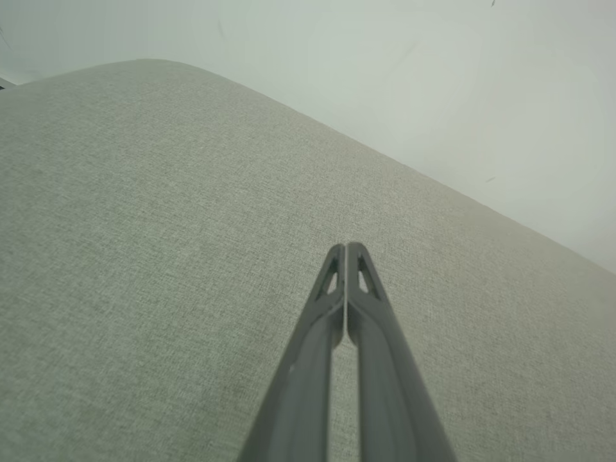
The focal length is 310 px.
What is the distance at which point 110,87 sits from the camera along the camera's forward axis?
33.5 centimetres

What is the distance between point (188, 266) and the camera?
0.651 ft

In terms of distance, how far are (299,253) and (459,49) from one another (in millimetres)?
501

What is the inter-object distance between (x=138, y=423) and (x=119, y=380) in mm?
22

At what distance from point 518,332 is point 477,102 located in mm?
459

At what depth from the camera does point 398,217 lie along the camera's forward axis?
31.0 cm

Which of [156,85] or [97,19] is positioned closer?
[156,85]

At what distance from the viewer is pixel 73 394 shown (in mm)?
137

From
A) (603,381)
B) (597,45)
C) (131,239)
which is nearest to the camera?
(131,239)

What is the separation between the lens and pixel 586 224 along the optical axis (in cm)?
60.9

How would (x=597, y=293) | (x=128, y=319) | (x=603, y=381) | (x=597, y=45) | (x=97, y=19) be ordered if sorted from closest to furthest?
(x=128, y=319) → (x=603, y=381) → (x=597, y=293) → (x=597, y=45) → (x=97, y=19)

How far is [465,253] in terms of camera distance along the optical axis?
30.4cm

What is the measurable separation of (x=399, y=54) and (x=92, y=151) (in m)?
0.496

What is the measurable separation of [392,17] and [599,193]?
540 mm

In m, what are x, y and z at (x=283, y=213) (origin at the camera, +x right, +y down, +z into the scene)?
(-0.019, -0.014, 0.257)

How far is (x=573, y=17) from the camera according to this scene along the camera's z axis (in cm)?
44.6

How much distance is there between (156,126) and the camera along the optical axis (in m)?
0.297

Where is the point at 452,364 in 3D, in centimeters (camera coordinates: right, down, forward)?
(10.2, 9.5, 20.6)

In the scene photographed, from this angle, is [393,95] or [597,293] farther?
[393,95]

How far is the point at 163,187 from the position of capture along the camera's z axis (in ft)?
0.787

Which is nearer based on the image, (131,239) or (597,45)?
(131,239)

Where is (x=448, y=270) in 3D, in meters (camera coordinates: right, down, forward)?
(0.130, 0.036, 0.273)

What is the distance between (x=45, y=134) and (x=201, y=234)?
149 millimetres
